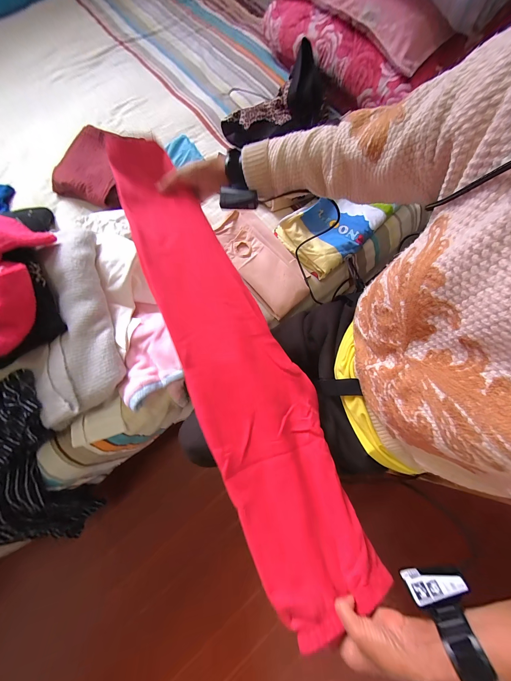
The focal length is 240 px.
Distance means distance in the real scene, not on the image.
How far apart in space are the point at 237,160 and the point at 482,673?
72.6 cm

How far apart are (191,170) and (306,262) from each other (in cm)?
31.3

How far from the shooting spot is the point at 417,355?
0.250 meters

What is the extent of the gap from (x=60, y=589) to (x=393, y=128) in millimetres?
1383

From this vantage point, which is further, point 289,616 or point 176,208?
point 176,208

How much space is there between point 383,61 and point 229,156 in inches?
22.59

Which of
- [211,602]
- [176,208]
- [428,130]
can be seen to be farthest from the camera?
[211,602]

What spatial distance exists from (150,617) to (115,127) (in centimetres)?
151.8

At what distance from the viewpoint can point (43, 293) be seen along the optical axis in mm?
457

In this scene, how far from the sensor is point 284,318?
574 millimetres

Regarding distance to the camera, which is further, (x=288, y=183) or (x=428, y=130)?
(x=288, y=183)

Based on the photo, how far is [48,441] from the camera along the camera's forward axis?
483mm

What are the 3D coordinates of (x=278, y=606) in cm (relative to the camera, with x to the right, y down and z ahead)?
(3.0, 34.1, 30.2)

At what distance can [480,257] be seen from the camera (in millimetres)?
175

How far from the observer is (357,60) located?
63.4cm

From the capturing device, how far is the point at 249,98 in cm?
76.1

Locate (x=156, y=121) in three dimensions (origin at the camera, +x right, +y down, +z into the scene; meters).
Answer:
(-0.304, -0.676, 0.728)

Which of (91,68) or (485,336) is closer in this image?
(485,336)

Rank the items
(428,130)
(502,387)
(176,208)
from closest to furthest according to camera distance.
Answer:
(502,387)
(428,130)
(176,208)

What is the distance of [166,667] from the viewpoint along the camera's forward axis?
0.681 m

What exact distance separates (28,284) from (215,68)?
0.941 meters

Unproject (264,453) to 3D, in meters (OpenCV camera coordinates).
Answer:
(0.015, 0.184, 0.384)

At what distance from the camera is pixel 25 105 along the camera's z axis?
0.721 m
